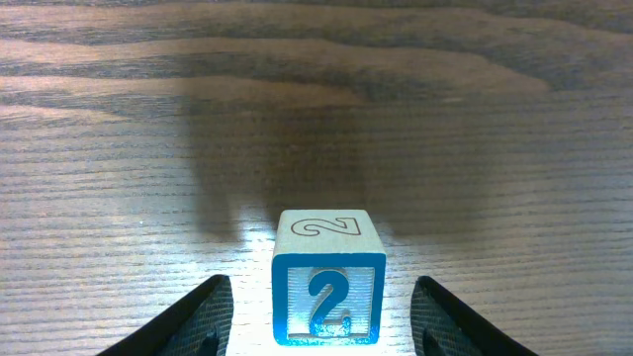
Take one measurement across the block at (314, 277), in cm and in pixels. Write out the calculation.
True size ~ 2.9 cm
Edges: (272, 277), (384, 277)
Apparent size = 384 - 272 = 112 px
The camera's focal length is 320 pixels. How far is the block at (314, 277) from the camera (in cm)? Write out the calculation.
Depth = focal length * true size / apparent size = 320 * 2.9 / 112 = 8.3 cm
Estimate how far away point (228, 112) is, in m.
0.102
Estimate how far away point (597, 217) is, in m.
0.117
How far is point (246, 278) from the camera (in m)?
0.118
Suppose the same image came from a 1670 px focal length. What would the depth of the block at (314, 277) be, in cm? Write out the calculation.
Depth = focal length * true size / apparent size = 1670 * 2.9 / 112 = 43.2 cm
